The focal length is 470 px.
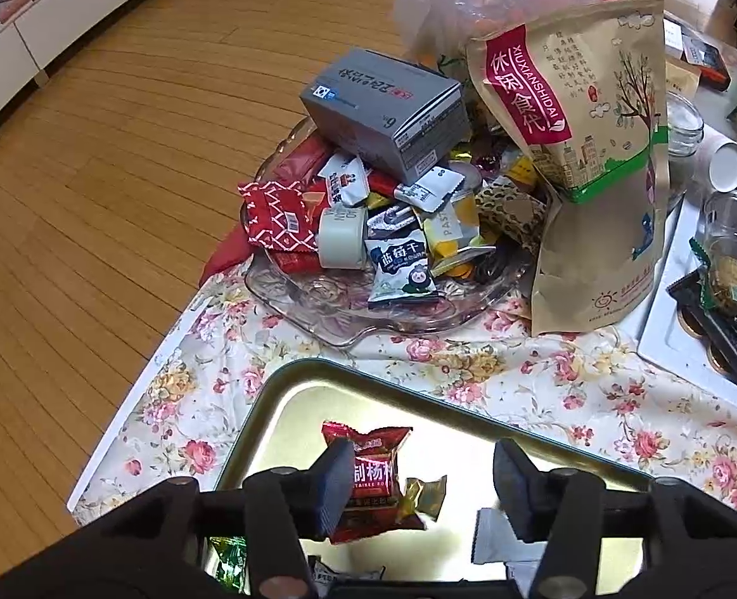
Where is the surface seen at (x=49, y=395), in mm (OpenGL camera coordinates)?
(-575, -154, -691)

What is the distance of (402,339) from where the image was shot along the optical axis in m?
0.33

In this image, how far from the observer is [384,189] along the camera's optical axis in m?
0.37

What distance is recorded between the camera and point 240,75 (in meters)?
1.02

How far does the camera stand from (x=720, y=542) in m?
0.05

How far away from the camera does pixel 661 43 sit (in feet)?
0.82

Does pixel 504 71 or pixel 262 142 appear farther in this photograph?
pixel 262 142

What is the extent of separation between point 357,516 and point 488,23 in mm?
322

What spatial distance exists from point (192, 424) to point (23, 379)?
659 mm

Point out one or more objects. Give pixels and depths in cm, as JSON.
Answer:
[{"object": "red snack packet", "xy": [372, 484], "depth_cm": 27.3}, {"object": "gold-lined teal metal tin", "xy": [319, 383], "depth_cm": 33.7}]

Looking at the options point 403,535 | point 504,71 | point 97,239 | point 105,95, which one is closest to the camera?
point 504,71

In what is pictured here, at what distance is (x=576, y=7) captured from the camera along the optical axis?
22.5 centimetres

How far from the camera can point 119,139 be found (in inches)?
38.41

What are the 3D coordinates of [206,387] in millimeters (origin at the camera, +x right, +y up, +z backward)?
(-122, -63, -334)

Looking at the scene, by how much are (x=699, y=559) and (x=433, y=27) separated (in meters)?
0.37

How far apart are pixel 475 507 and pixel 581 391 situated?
11.3 cm

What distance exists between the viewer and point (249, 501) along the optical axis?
0.277ft

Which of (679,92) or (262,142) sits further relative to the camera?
(262,142)
